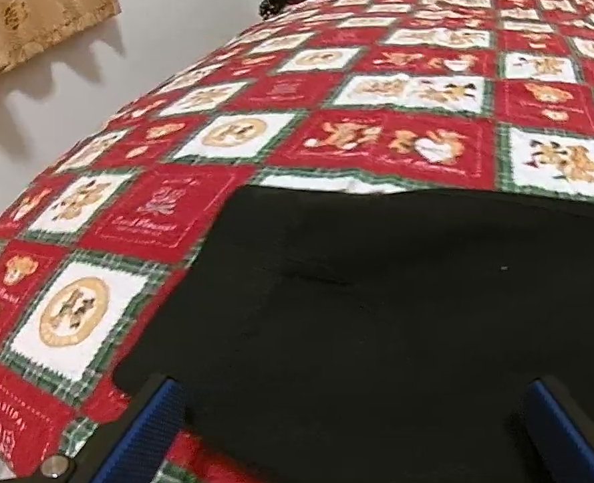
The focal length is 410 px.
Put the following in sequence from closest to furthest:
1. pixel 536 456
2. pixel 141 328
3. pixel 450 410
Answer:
pixel 536 456, pixel 450 410, pixel 141 328

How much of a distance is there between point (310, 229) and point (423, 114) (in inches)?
6.74

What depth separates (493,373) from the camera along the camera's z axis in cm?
12.0

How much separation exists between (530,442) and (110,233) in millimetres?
259

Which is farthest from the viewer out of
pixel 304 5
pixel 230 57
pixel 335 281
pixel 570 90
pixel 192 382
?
pixel 304 5

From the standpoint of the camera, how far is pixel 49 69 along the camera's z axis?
100.9 cm

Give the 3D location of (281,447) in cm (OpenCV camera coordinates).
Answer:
(-0.6, 6.4, 11.7)

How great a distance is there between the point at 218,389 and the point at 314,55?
0.424m

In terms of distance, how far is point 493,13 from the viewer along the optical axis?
1.841 ft

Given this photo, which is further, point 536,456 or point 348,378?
point 348,378

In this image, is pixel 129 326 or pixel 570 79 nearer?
pixel 129 326

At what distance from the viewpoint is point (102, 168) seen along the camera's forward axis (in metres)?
0.340

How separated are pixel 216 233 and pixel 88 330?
8.9 centimetres

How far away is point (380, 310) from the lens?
0.493ft

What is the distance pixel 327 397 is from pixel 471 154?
0.185 metres

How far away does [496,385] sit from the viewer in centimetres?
11.6

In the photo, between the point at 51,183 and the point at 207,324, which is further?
the point at 51,183

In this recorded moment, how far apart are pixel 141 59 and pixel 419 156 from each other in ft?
4.617

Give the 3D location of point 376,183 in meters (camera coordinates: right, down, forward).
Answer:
(0.046, -0.034, 0.235)

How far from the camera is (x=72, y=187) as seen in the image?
327 mm

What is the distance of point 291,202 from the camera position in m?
0.193

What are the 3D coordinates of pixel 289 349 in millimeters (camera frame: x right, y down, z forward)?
(-3, 39, 144)

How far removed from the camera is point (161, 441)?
96mm
